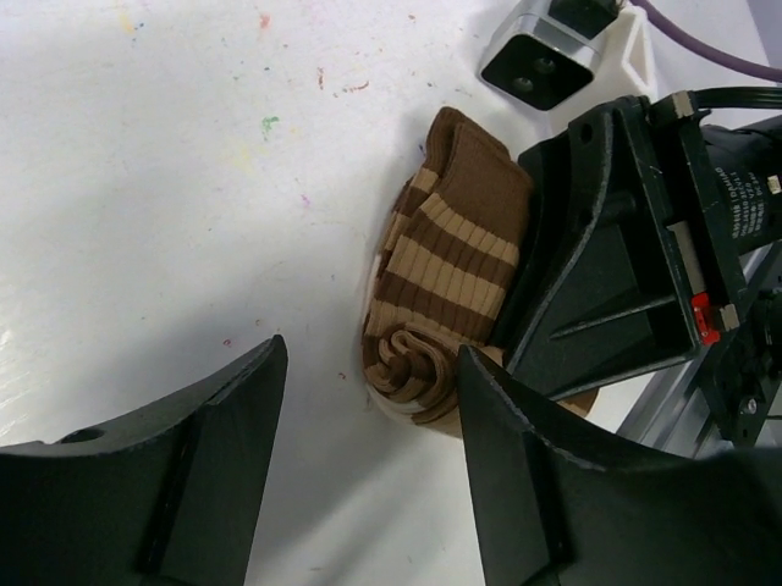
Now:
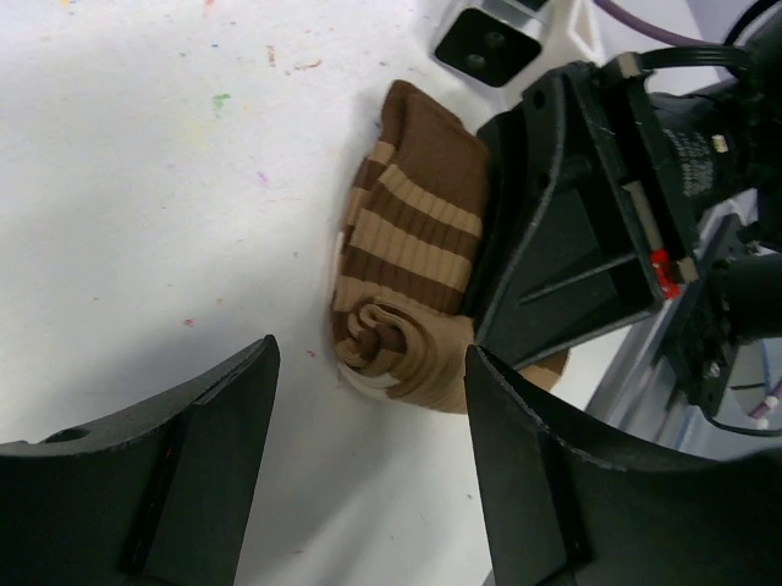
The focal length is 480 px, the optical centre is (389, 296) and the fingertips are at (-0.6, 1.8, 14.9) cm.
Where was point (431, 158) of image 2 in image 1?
[474, 187]
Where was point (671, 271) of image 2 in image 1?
[711, 316]
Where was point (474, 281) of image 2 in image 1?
[506, 311]
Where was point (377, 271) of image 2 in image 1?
[411, 297]
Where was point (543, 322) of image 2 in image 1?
[573, 359]
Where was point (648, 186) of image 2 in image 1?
[694, 227]
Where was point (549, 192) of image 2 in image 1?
[590, 229]
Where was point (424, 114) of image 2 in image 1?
[470, 143]
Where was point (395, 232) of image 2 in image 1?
[431, 259]
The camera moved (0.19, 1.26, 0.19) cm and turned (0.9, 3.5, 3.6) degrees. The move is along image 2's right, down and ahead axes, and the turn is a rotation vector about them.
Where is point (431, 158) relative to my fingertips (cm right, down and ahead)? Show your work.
In image 1: (474, 187)
Lens distortion: small
With the camera's turn undone = (474, 187) rotated by (-0.9, -3.5, -3.6) degrees = (437, 192)
Disparity in y = 192 - 158 = 34 px
Pixels from centre = 192 - 296 = -104 px
Depth = (focal length · move down - pixels from centre · move ahead) / disparity = (480 · 1.26 - (-104) · 0.19) / 34 = (604.8 - (-19.76)) / 34 = 624.56 / 34 = 18.4 cm
Right of the camera = (x - centre x) · depth / focal length = (431 - 389) · 18.4 / 480 = 1.6 cm
Down from the camera = (y - centre y) · depth / focal length = (158 - 296) · 18.4 / 480 = -5.3 cm
From the fingertips = (right, down, depth) - fingertips = (1.6, -5.3, 18.4) - (-0.6, 1.8, 14.9) = (2.2, -7.1, 3.5) cm
If I closed now, would that point be between the fingertips? no
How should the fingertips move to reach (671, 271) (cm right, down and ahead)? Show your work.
In image 1: (711, 316)
Lens distortion: small
With the camera's turn undone = (711, 316) rotated by (-0.9, -3.5, -3.6) degrees = (671, 304)
Disparity in y = 304 - 271 = 33 px
Pixels from centre = 304 - 296 = 8 px
Depth = (focal length · move down - pixels from centre · move ahead) / disparity = (480 · 1.26 - 8 · 0.19) / 33 = (604.8 - 1.52) / 33 = 603.28 / 33 = 18.3 cm
Right of the camera ≈ 10.9 cm
Down from the camera ≈ -0.9 cm
From the fingertips = (right, down, depth) - fingertips = (10.9, -0.9, 18.3) - (-0.6, 1.8, 14.9) = (11.5, -2.7, 3.4) cm
If I closed now, would that point be between the fingertips? no
